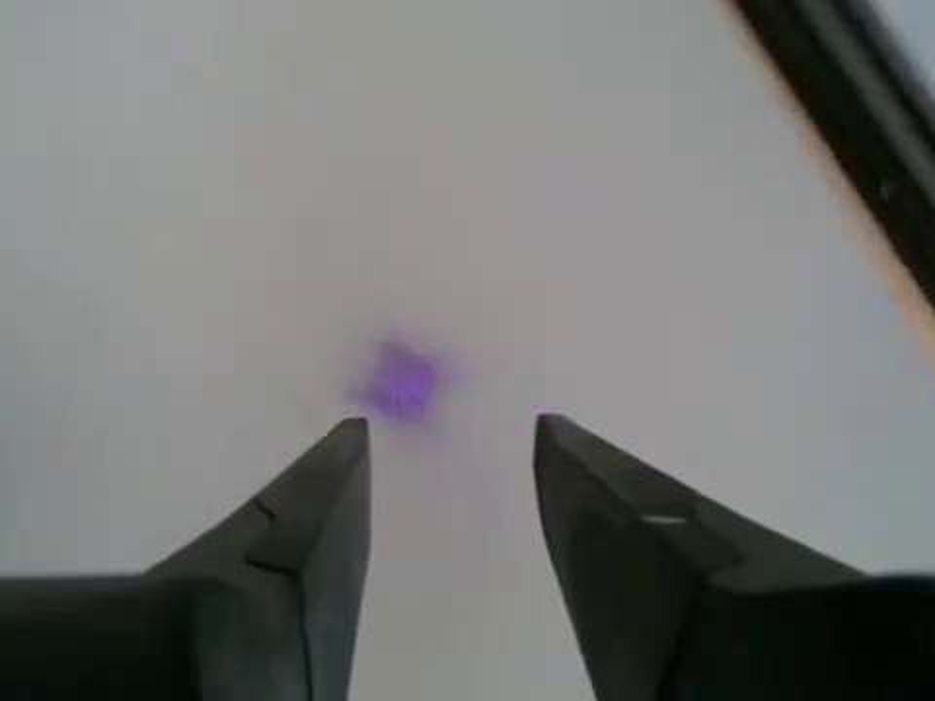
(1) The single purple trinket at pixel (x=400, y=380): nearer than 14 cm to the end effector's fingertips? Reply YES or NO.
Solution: YES
